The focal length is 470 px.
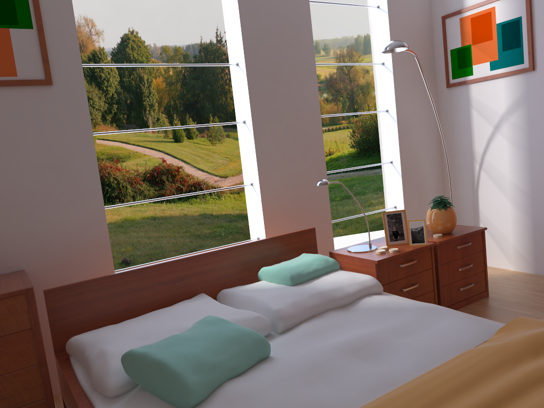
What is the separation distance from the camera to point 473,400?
3.94 feet

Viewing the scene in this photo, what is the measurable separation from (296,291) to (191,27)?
3460mm

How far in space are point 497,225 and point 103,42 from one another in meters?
3.65

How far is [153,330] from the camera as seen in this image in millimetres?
1831

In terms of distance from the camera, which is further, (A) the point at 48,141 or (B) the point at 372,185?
(B) the point at 372,185

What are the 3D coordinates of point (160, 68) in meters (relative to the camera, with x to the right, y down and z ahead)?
(-1.07, -1.31, 4.55)

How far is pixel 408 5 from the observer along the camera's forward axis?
3390 mm

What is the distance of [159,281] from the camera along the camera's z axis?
7.28ft

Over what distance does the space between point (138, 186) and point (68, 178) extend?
2291 millimetres

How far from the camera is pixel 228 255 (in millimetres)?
2411

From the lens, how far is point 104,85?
4.30m

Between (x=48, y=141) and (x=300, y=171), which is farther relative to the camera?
(x=300, y=171)

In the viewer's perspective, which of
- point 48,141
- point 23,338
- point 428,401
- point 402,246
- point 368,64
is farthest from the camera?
point 368,64

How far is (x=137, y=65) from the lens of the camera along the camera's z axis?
2461 mm

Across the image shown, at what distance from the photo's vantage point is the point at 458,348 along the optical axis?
1.55 metres

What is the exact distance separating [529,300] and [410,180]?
3.77 feet

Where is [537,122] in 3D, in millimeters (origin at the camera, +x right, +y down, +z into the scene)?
(1690, -519, 3000)

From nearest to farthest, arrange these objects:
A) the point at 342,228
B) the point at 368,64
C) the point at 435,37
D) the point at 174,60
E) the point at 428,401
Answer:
the point at 428,401, the point at 368,64, the point at 435,37, the point at 174,60, the point at 342,228

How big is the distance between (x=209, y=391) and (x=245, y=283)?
107 centimetres

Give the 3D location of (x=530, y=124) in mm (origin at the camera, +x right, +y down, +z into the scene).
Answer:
(1669, -515, 3035)

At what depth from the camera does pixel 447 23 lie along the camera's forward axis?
3.42 m

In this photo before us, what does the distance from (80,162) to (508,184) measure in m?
2.72
